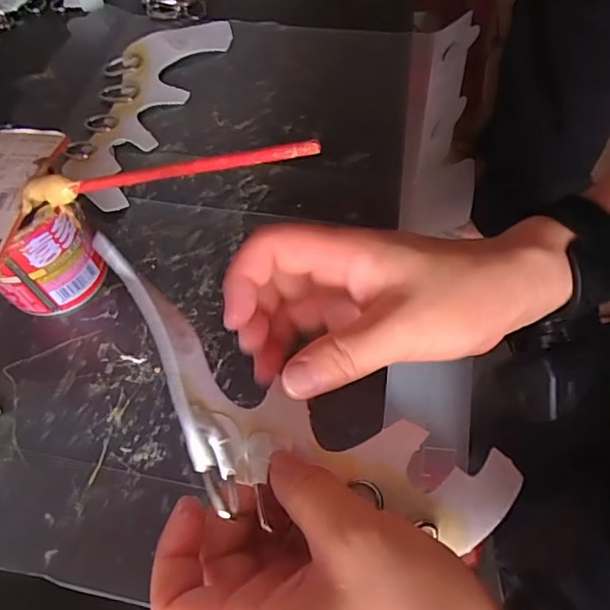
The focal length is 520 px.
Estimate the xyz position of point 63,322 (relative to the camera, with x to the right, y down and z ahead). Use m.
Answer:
(-0.147, 0.011, 0.319)

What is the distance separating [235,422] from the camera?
20.3 cm

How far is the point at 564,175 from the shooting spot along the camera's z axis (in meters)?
0.996

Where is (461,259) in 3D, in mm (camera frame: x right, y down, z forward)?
(61, -18, 205)

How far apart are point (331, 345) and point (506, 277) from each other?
0.240 feet

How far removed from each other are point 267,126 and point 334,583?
0.317 m

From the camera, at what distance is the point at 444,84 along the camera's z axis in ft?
1.229

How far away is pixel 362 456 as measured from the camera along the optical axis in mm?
216

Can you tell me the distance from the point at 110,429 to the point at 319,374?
5.49 inches

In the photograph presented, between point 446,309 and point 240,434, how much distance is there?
9.2 cm

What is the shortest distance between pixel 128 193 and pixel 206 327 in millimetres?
125

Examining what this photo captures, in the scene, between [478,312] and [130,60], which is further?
[130,60]

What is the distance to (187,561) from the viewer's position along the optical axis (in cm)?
18.9

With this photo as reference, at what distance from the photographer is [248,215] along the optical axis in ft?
1.135

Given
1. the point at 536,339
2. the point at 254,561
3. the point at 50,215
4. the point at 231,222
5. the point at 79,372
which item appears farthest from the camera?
the point at 231,222

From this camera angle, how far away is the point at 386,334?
0.648 ft

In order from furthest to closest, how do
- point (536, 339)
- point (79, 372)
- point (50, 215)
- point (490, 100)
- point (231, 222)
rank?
point (490, 100) → point (231, 222) → point (79, 372) → point (50, 215) → point (536, 339)

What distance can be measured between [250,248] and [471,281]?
0.295 feet

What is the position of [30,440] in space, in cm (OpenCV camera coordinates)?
(-14.7, 7.3, 28.0)

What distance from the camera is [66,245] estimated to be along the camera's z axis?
28.7cm

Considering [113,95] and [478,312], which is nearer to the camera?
[478,312]

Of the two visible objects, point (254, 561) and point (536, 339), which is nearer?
point (254, 561)

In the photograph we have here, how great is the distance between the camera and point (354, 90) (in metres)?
0.405
